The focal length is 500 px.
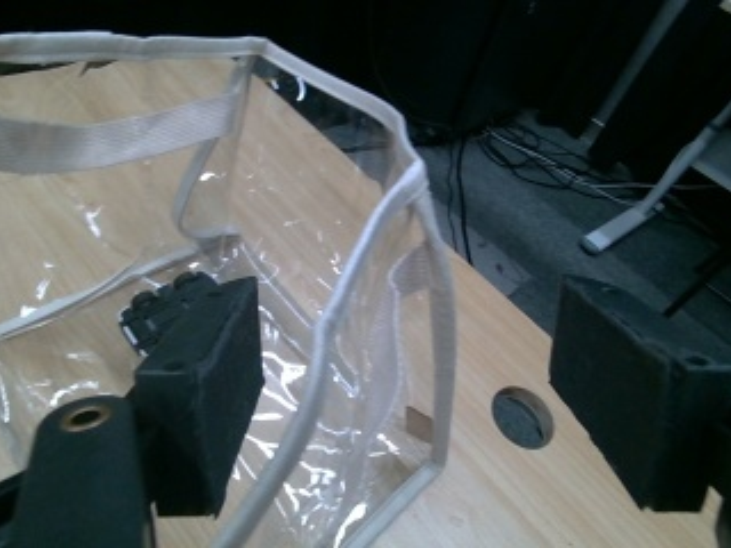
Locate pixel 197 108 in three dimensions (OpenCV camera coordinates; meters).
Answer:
(-0.104, -0.102, 0.305)

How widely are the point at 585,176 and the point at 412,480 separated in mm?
1766

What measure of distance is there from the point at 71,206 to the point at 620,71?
193.8 cm

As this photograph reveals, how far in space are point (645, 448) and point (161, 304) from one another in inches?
11.21

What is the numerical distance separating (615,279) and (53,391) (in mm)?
1520

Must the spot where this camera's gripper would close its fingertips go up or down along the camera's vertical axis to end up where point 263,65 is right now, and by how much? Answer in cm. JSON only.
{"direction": "up", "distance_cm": 14.4}

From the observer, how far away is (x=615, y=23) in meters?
1.703

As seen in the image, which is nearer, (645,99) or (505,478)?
(505,478)

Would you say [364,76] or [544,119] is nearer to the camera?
[364,76]

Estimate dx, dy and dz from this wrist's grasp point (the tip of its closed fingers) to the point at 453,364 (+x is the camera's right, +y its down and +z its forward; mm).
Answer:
(35, 39, 135)

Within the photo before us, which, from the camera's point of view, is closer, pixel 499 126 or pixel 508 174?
pixel 508 174

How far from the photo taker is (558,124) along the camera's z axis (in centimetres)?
201.8

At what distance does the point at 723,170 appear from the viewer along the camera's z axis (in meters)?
1.513

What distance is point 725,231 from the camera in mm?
1711

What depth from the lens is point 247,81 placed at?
0.320m

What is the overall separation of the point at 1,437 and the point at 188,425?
28.2 centimetres

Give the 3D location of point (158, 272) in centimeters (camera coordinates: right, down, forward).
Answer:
(-15.3, -0.1, 36.7)

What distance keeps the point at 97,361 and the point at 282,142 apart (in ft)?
0.936

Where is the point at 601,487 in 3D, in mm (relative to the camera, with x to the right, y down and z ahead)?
(164, 148, 343)

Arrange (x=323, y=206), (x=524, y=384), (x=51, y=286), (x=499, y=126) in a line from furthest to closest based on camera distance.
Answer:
(x=499, y=126), (x=323, y=206), (x=524, y=384), (x=51, y=286)

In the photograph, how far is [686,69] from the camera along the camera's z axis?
5.217 ft

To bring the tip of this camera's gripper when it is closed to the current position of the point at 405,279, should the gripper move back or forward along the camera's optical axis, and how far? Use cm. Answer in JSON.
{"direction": "forward", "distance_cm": 9.5}

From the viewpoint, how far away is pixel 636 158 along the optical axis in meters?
1.843

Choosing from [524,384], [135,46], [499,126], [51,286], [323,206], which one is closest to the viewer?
[135,46]

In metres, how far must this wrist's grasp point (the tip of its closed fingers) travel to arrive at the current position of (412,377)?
0.261

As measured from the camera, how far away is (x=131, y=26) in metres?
1.230

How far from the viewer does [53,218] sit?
0.378 m
